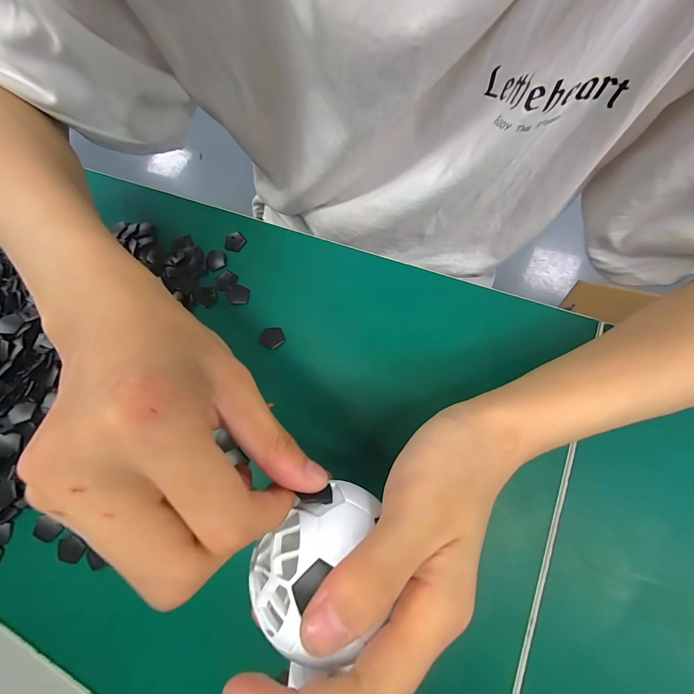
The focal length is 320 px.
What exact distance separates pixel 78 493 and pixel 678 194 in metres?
0.32

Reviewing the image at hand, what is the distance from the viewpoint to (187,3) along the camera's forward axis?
0.20 metres

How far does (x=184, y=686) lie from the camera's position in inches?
8.05

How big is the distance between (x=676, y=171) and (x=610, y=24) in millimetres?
94

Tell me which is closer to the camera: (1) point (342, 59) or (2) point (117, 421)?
(2) point (117, 421)

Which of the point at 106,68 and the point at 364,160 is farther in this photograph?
the point at 364,160

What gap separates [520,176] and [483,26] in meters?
0.09

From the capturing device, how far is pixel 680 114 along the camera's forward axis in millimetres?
167

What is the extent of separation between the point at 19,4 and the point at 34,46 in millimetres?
17

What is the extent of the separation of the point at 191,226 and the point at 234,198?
1.780 feet

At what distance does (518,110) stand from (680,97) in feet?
0.27

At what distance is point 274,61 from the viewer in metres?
0.23

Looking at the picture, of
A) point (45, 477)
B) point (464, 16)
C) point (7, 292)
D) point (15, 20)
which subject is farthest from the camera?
point (7, 292)

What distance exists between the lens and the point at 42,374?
9.87 inches

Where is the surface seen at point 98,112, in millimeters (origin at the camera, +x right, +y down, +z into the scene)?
(-174, -165, 224)

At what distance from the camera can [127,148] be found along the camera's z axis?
0.852ft

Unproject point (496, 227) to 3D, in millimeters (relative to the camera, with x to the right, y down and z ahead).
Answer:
(123, -98, 262)

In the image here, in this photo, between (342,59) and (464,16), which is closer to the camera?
(464,16)

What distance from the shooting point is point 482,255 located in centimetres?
29.0

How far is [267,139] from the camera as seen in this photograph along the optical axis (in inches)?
11.46

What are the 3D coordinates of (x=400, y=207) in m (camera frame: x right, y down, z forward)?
(0.042, -0.109, 0.249)

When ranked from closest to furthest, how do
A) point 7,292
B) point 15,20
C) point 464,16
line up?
point 464,16 → point 15,20 → point 7,292

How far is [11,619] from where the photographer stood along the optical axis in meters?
0.22
